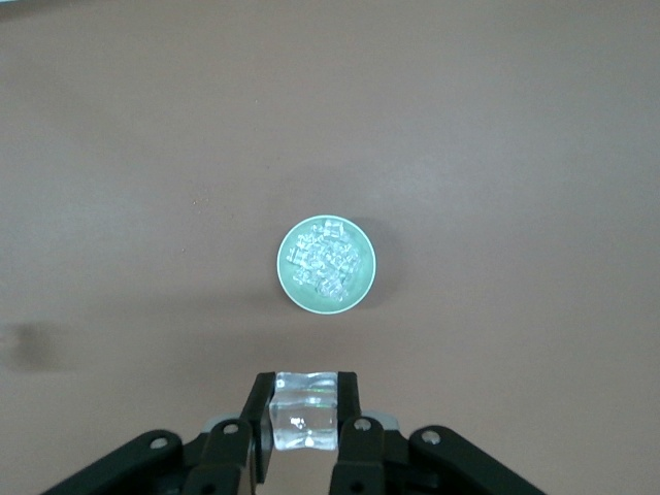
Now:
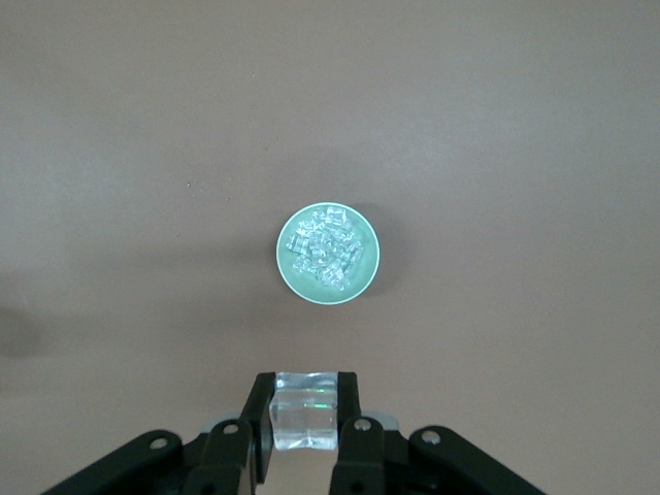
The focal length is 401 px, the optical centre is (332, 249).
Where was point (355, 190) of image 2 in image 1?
[352, 205]
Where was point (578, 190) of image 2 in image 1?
[565, 201]
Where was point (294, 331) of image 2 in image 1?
[295, 343]
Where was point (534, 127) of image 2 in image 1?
[520, 143]
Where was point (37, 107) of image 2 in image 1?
[56, 134]
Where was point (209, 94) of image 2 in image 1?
[215, 118]
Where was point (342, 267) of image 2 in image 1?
[341, 278]
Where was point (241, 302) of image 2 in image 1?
[243, 315]
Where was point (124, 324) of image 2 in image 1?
[129, 338]
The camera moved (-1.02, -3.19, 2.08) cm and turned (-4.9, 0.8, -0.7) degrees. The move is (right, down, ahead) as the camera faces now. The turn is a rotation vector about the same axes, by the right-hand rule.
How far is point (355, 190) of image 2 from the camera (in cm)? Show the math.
Same point in image 1: (352, 205)
Lens distortion: small
With the camera's turn undone = (352, 205) rotated by (4.9, -0.8, 0.7) degrees = (347, 170)
Shift in y = 170 - 190 = -20 px
Pixels from centre = 170 - 249 = -79 px
Depth = (focal length · move down - pixels from centre · move ahead) / shift = (401 · (-3.19) - (-79) · 2.08) / (-20) = (-1279.19 - (-164.32)) / (-20) = -1114.87 / (-20) = 55.7 cm
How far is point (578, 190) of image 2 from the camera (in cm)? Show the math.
Same point in image 1: (565, 201)
Lens distortion: small
With the camera's turn undone = (565, 201) rotated by (4.9, -0.8, 0.7) degrees = (561, 169)
Shift in y = 169 - 190 = -21 px
Pixels from centre = 169 - 249 = -80 px
Depth = (focal length · move down - pixels from centre · move ahead) / shift = (401 · (-3.19) - (-80) · 2.08) / (-21) = (-1279.19 - (-166.4)) / (-21) = -1112.79 / (-21) = 53.0 cm
